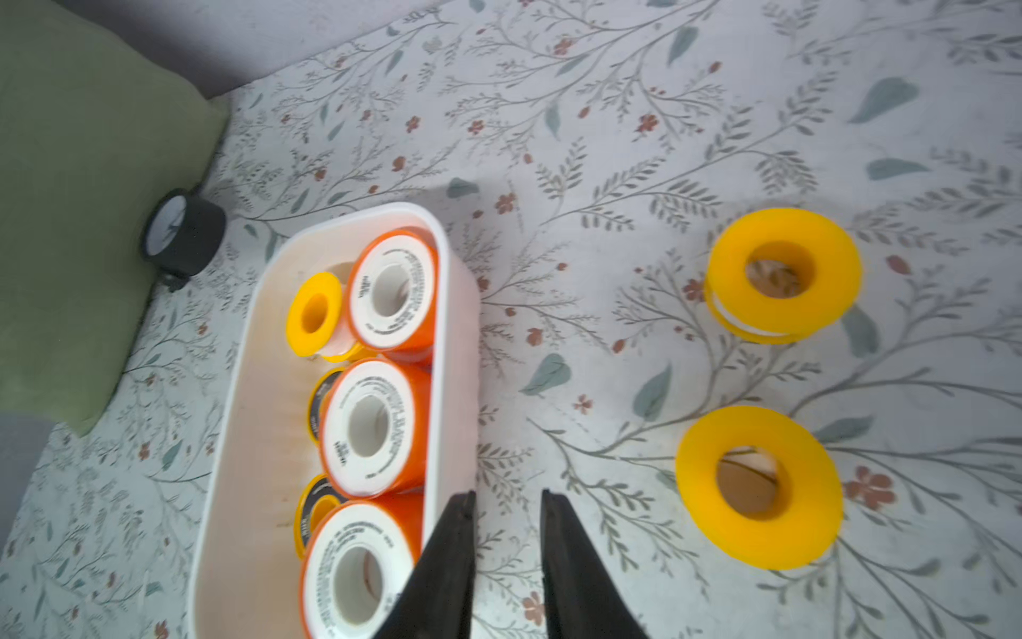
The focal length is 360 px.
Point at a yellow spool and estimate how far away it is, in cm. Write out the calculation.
Position in the image: (779, 538)
Opposite edges: (709, 538), (812, 435)
Apparent size = √((812 - 709)² + (538 - 435)²) = 146 px
Physical size ≈ 5.8 cm
Depth = focal length × physical size / apparent size = 360 × 5.8 / 146 = 14.3 cm
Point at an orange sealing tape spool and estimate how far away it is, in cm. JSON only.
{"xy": [374, 431], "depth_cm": 21.4}
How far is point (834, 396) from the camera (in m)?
0.17
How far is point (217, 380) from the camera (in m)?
0.36
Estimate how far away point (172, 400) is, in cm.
37.8
